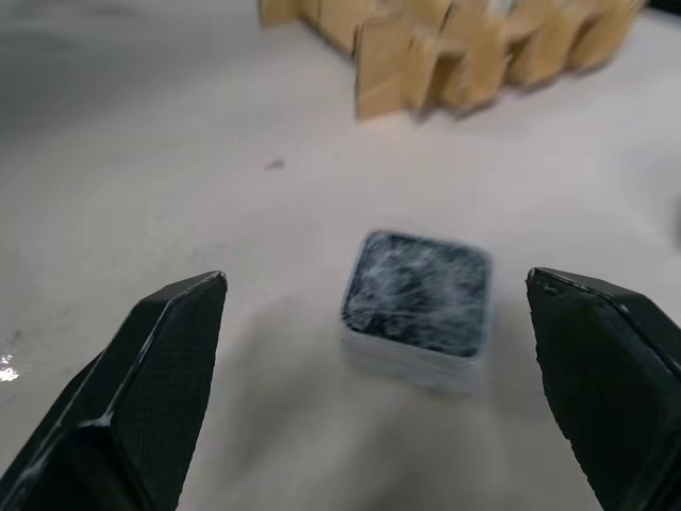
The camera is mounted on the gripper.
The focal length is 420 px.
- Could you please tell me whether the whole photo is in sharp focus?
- No, much of it is soft, and the tan structure at the top is clearly blurred.
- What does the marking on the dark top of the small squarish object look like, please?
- Whitish, streaky scuffs
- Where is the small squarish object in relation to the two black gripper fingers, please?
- Between them, on the pale surface
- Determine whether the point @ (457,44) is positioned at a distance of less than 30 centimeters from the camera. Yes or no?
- yes
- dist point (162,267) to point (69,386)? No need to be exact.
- about 10 centimeters
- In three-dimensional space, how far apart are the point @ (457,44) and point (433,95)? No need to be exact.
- about 3 centimeters
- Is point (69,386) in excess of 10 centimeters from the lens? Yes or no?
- no
